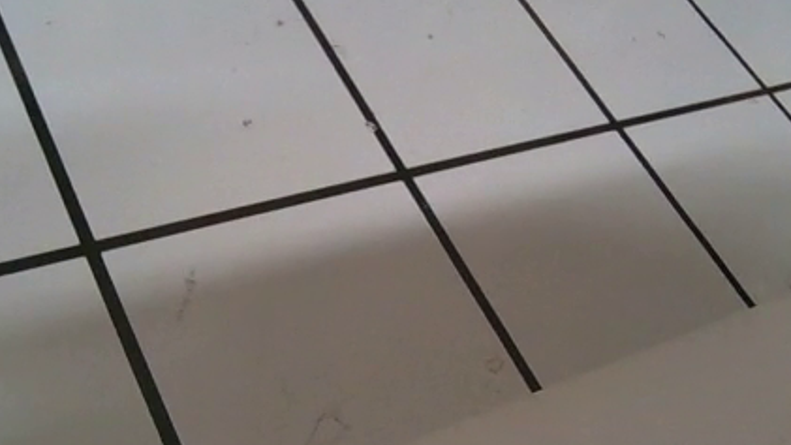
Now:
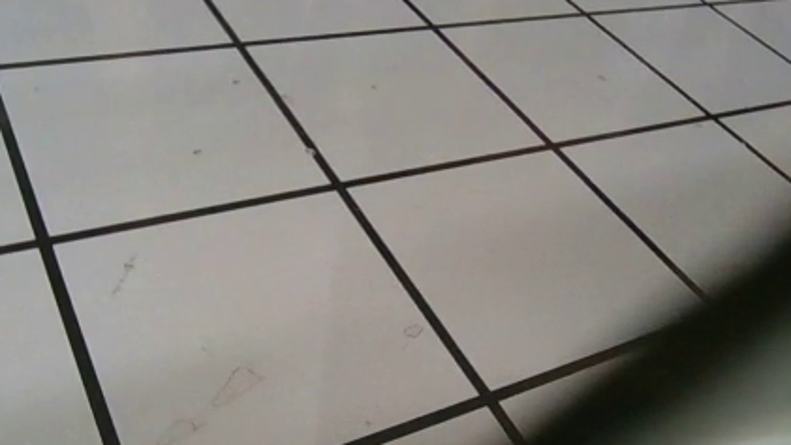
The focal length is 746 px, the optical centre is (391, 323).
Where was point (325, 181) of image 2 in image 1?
[390, 167]
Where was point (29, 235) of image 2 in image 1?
[71, 239]
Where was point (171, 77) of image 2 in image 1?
[206, 13]
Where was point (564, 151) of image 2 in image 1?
[628, 132]
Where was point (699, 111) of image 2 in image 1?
[755, 83]
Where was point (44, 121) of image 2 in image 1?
[65, 72]
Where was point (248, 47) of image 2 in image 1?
out of view
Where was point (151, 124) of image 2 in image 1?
[191, 81]
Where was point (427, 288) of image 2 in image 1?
[504, 310]
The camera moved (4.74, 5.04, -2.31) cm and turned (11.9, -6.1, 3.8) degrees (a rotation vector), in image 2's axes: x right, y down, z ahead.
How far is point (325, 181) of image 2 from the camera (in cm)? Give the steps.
Match in image 1: (390, 167)
Lens distortion: small
Corrected for the turn = (390, 167) rotated by (-11.9, 6.1, -3.8) degrees = (464, 322)
Disparity in y = 322 - 181 = 141 px
Pixels from centre = 322 - 323 = -1 px
Depth = (focal length · move down - pixels from centre · move ahead) / disparity = (746 · 5.04 - (-1) · (-2.31)) / 141 = (3759.84 - 2.31) / 141 = 3757.53 / 141 = 26.6 cm
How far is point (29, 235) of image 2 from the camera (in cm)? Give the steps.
Match in image 1: (71, 239)
Lens distortion: small
Corrected for the turn = (71, 239) rotated by (-11.9, 6.1, -3.8) degrees = (162, 413)
Disparity in y = 413 - 235 = 178 px
Pixels from centre = 413 - 323 = 90 px
Depth = (focal length · move down - pixels from centre · move ahead) / disparity = (746 · 5.04 - 90 · (-2.31)) / 178 = (3759.84 - (-207.9)) / 178 = 3967.74 / 178 = 22.3 cm
